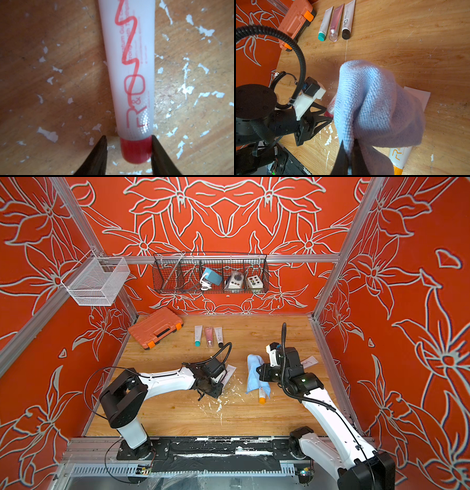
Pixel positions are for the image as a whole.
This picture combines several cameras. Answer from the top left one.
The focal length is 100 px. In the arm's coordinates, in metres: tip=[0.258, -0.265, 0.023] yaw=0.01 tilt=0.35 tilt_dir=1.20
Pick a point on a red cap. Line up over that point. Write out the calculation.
Red cap: pixel (135, 149)
Where the gripper would land: (127, 140)
Error right in the picture ≈ 0.005 m
Error up in the picture ≈ 0.003 m
Picture right, in the arm's axes = (cos(yaw), sin(yaw)) = (cos(0.01), sin(0.01)) = (1.000, 0.010)
Picture up, in the arm's axes = (-sin(yaw), cos(yaw)) = (-0.010, 1.000)
Move = error right · picture right + error up · picture up = 0.005 · (1.000, 0.010) + 0.003 · (-0.010, 1.000) = (0.005, 0.003) m
Goal = tip + move = (0.258, -0.265) + (0.005, 0.003) = (0.263, -0.262) m
Length of the move = √(0.005² + 0.003²) = 0.006 m
Lined up before the move (within 0.02 m)? 0.006 < 0.02, so yes
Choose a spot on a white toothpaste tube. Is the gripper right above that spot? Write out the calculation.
White toothpaste tube: pixel (132, 68)
Where the gripper would land: (127, 140)
Error right in the picture ≈ 0.001 m
Error up in the picture ≈ 0.065 m
Picture right, in the arm's axes = (cos(yaw), sin(yaw)) = (cos(0.01), sin(0.01)) = (1.000, 0.010)
Picture up, in the arm's axes = (-sin(yaw), cos(yaw)) = (-0.010, 1.000)
Move = error right · picture right + error up · picture up = 0.001 · (1.000, 0.010) + 0.065 · (-0.010, 1.000) = (0.000, 0.065) m
Goal = tip + move = (0.258, -0.265) + (0.000, 0.065) = (0.258, -0.200) m
Length of the move = √(0.000² + 0.065²) = 0.065 m
Lined up (within 0.02 m)? 0.065 ≥ 0.02, so no
